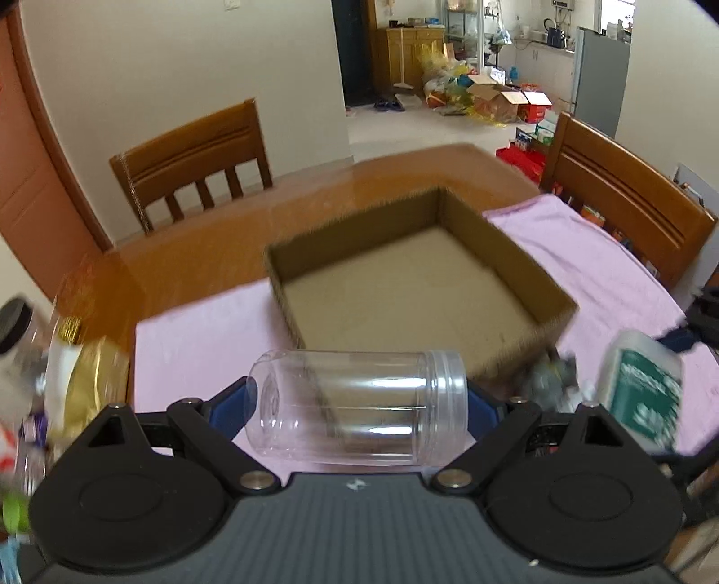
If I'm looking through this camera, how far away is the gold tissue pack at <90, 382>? About 28.0 cm
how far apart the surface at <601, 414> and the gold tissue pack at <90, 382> About 42.7 cm
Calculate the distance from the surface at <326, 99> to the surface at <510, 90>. About 195.7 cm
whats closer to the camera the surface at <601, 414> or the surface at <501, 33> The surface at <601, 414>
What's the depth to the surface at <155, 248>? About 51.8 cm
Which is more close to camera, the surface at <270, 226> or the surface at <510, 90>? The surface at <270, 226>
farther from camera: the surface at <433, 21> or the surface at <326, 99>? The surface at <433, 21>
